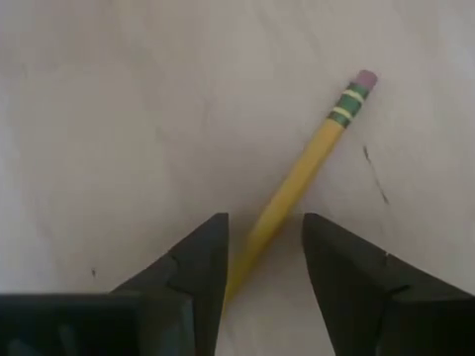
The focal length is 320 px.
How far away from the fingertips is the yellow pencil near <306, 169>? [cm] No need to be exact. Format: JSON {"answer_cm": 3}
